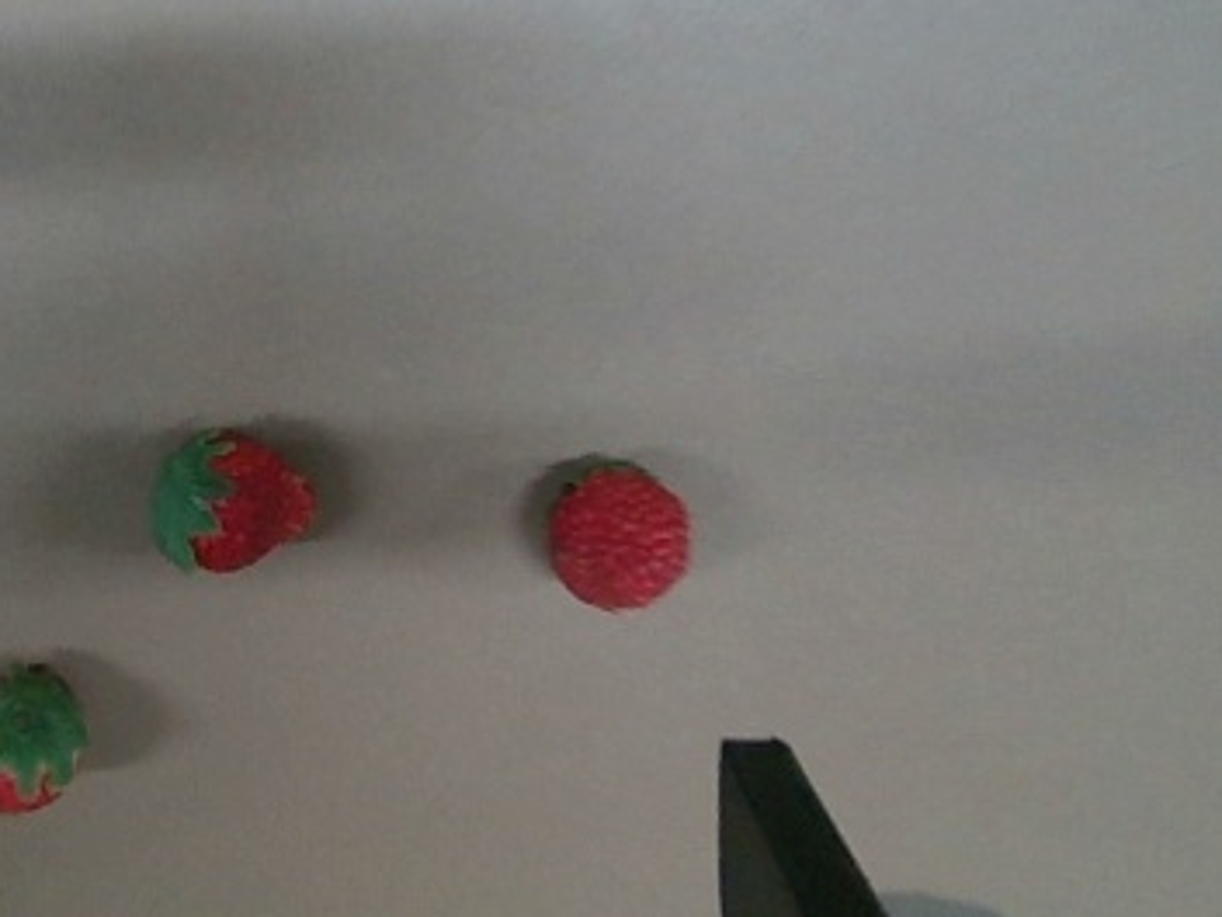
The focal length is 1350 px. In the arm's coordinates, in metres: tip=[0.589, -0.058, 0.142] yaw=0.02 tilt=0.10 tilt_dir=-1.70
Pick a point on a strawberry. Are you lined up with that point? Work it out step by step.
Strawberry: at (619, 533)
Spot straight below the gripper: (370, 404)
Offset right in the image ≈ 0.055 m
Offset up in the image ≈ -0.022 m
Image right, in the arm's axes = (cos(yaw), sin(yaw)) = (cos(0.02), sin(0.02)) = (1.000, 0.020)
Image up, in the arm's axes = (-sin(yaw), cos(yaw)) = (-0.020, 1.000)
Move = offset right × image right + offset up × image up = 0.055 × (1.000, 0.020) + (-0.022) × (-0.020, 1.000) = (0.055, -0.021) m
Goal = tip + move = (0.589, -0.058) + (0.055, -0.021) = (0.644, -0.079) m
Length of the move = √(0.055² + (-0.021)²) = 0.059 m
Lined up (within 0.02 m)? 0.059 ≥ 0.02, so no
